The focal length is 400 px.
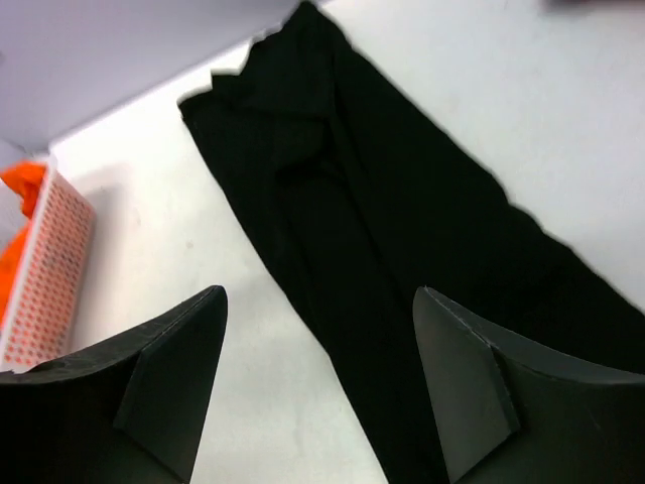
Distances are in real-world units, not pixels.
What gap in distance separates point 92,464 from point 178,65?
2.455ft

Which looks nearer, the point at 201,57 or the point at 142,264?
the point at 142,264

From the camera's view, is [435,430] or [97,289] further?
[97,289]

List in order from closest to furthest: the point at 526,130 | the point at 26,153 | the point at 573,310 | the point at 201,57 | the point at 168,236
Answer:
1. the point at 573,310
2. the point at 526,130
3. the point at 168,236
4. the point at 201,57
5. the point at 26,153

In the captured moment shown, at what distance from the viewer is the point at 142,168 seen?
63.8cm

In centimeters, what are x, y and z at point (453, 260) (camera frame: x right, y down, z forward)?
(12.0, 1.8, 35.8)

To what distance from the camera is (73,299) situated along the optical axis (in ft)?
1.84

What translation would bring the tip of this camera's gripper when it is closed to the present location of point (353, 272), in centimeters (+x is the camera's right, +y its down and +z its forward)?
(3.5, 1.3, 24.5)

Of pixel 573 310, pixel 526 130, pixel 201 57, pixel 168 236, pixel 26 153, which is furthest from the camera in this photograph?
pixel 26 153

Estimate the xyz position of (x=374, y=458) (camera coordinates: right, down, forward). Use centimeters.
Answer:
(4.4, 17.9, 32.4)

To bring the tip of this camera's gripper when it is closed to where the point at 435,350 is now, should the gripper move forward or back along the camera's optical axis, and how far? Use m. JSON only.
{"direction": "back", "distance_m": 0.031}

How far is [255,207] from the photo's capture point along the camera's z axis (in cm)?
48.5

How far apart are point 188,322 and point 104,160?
70.9 cm

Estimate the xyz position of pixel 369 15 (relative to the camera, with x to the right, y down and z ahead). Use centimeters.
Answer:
(6.7, -31.0, 54.2)

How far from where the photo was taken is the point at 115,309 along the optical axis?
0.54 m

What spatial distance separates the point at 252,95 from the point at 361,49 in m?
0.17

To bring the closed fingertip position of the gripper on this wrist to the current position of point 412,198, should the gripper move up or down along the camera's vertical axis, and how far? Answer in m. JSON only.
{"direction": "up", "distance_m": 0.062}

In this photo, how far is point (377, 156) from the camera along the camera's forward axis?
436 mm

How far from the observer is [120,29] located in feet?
2.05

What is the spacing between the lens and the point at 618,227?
0.31 meters

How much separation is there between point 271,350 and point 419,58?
0.38m

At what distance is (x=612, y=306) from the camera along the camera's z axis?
292 mm

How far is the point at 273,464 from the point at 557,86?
1.471 feet

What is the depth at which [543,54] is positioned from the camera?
40.2 centimetres

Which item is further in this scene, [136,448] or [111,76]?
[111,76]

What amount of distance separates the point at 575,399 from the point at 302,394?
34.7 centimetres

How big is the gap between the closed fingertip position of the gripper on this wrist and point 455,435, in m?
0.07
